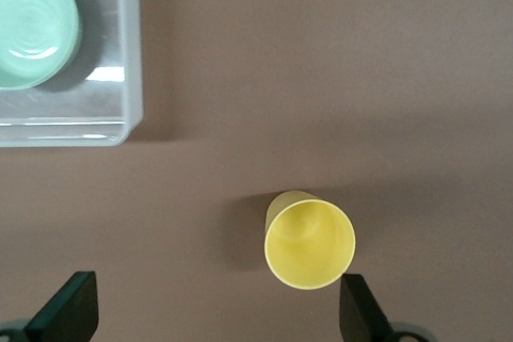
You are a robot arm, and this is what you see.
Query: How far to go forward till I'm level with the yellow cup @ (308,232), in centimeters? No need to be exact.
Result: Looks like 24 centimeters.
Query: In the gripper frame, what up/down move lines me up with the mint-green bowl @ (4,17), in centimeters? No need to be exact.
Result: Move 16 centimeters up.
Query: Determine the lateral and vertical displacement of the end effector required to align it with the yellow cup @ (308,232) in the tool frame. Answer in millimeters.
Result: You'd move 74 millimeters right and 49 millimeters down.
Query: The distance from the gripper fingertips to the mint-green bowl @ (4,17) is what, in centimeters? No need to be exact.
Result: My estimate: 36 centimeters.
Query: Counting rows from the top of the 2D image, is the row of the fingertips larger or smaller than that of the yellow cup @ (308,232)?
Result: The row number is larger for the fingertips.
